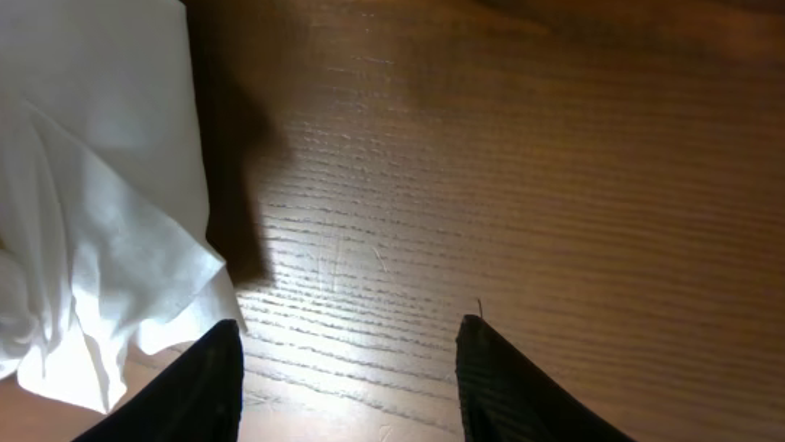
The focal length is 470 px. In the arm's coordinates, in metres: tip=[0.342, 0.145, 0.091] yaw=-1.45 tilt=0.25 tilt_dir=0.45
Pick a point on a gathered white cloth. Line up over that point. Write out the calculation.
Gathered white cloth: pixel (49, 199)
Spot straight below the gripper: (367, 222)
Offset right in the picture ≈ -0.091 m
Offset up in the picture ≈ 0.021 m
Picture right, in the arm's axes = (cos(yaw), sin(yaw)) = (cos(-1.45), sin(-1.45)) = (0.121, -0.993)
Picture up, in the arm's axes = (-sin(yaw), cos(yaw)) = (0.993, 0.121)
Move = offset right * picture right + offset up * picture up = -0.091 * (0.121, -0.993) + 0.021 * (0.993, 0.121) = (0.010, 0.093) m
New position = tip + move = (0.342, 0.145) + (0.010, 0.093) = (0.352, 0.238) m
Length of the move = sqrt(0.010^2 + 0.093^2) = 0.094 m
Lined up before the move (within 0.02 m)? 0.094 >= 0.02, so no
